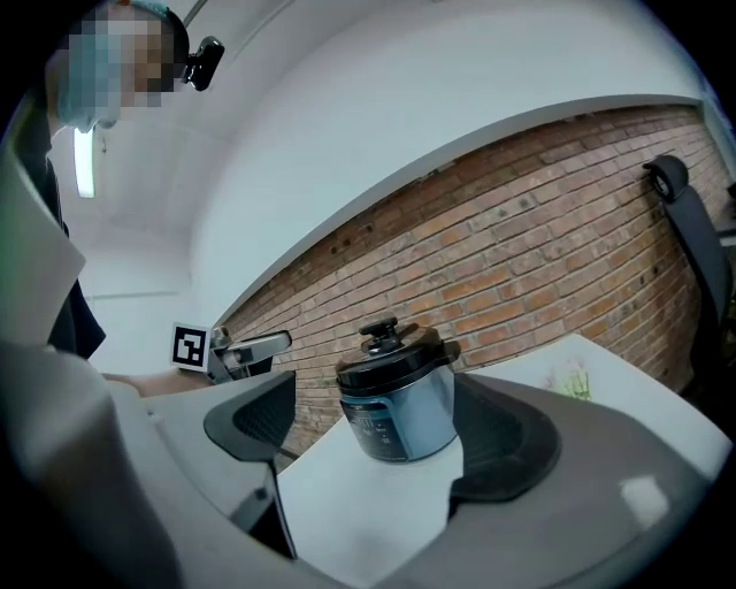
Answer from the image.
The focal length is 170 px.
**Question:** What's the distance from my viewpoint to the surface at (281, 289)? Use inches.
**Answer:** 37.6 inches

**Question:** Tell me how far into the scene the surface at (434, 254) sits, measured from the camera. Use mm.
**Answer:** 569 millimeters

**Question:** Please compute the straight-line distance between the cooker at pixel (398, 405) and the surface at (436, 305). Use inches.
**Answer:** 15.6 inches

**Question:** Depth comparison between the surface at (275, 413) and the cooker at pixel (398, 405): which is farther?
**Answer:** The cooker at pixel (398, 405)

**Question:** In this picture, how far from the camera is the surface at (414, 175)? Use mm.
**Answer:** 512 millimeters

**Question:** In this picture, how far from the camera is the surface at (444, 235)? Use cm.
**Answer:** 54.9 centimeters

